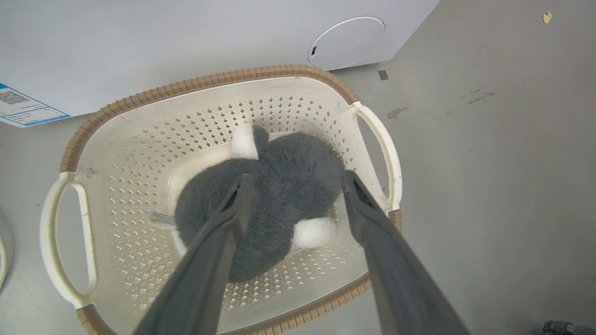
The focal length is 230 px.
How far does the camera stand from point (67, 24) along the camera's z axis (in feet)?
0.632

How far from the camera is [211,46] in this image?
26.4cm

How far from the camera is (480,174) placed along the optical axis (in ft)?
1.329

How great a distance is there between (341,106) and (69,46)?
28.6 centimetres

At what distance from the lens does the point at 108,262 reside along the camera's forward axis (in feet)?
0.722

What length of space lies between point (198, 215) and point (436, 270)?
372 mm

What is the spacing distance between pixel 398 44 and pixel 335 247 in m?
0.322

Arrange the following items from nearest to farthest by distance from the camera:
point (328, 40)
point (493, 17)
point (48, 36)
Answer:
point (48, 36) < point (328, 40) < point (493, 17)

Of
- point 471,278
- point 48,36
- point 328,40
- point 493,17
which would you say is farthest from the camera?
point 493,17

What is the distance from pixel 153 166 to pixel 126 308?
17.6 cm

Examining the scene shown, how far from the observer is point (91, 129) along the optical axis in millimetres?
214

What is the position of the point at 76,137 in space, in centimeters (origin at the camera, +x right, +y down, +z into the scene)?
(-20.6, -2.4, 20.8)

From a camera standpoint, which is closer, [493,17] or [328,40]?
[328,40]

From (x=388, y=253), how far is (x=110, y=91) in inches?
15.01

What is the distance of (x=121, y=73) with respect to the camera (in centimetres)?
27.1

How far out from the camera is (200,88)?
0.781ft

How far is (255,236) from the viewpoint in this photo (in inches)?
9.64

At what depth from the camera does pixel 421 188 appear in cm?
39.1

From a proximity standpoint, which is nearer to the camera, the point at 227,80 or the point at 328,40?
the point at 227,80

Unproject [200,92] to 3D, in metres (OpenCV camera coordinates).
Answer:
(-0.099, -0.074, 0.240)

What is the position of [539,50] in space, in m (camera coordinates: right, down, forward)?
(0.571, -0.260, 0.488)

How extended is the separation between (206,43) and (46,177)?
0.335m
